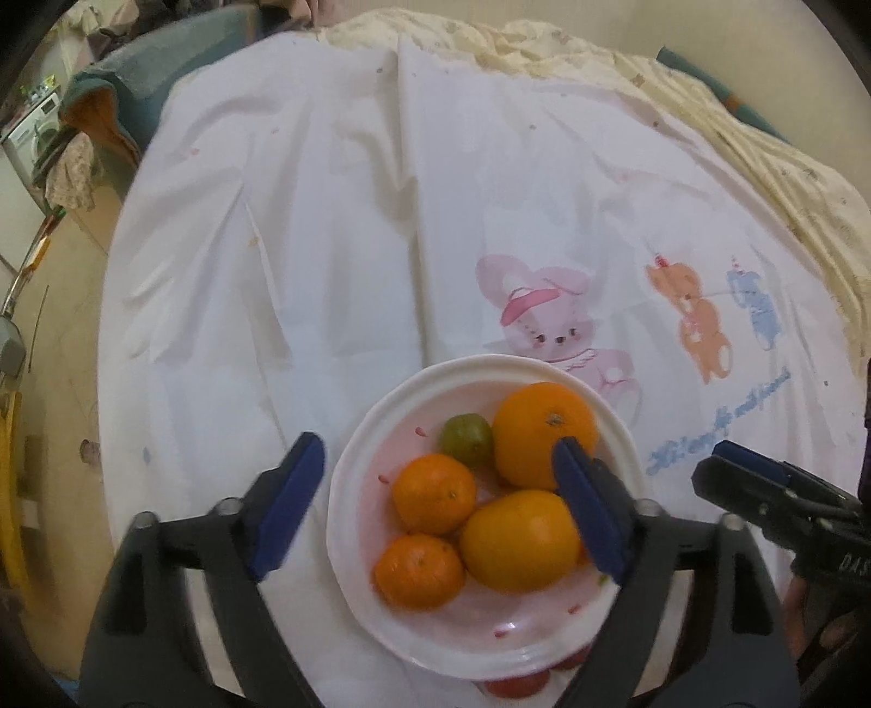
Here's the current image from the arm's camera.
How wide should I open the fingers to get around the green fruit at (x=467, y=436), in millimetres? ~30 mm.
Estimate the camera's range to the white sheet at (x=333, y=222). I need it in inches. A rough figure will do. ~10 in.
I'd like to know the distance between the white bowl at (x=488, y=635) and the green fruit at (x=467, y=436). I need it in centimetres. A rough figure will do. ~12 cm.
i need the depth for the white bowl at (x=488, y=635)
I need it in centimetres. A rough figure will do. ~14 cm.
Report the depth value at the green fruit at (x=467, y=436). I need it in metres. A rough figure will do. ~0.18 m.
